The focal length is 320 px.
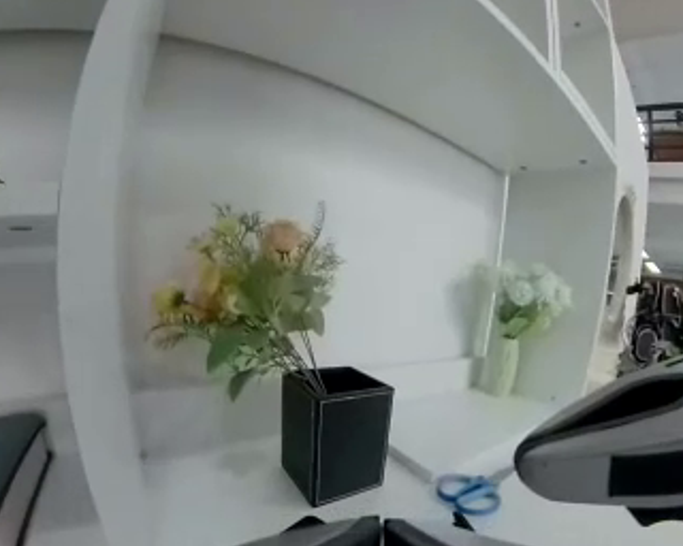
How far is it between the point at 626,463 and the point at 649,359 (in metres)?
1.46

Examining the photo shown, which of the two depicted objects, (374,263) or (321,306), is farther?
(374,263)

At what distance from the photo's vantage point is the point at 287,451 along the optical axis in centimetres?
31.2

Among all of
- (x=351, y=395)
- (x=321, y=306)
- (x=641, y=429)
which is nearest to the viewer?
(x=641, y=429)

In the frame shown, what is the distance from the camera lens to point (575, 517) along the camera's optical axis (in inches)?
8.64

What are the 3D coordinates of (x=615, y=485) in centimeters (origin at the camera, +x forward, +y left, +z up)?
(7.6, -10.2, -7.3)

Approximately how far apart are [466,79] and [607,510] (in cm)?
56.0

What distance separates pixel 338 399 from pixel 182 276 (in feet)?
0.78

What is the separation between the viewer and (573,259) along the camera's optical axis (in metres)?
0.54

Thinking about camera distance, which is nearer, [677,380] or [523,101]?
[677,380]

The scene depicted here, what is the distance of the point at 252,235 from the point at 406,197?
1.008 ft

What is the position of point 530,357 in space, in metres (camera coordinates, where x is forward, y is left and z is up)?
(0.585, -0.393, -0.161)

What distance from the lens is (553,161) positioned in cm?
56.0

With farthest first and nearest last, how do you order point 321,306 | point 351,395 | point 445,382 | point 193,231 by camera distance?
1. point 445,382
2. point 321,306
3. point 193,231
4. point 351,395

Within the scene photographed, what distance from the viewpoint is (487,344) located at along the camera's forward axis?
0.65 m

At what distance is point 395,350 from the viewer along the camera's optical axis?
1.794ft

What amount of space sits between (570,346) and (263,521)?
1.971ft

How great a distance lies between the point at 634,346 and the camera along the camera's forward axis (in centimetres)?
106.3

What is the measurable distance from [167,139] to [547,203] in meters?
0.66

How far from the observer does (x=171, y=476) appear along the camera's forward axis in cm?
28.6

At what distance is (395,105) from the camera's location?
1.647 feet

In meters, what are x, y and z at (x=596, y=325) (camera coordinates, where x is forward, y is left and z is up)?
(0.486, -0.469, -0.073)
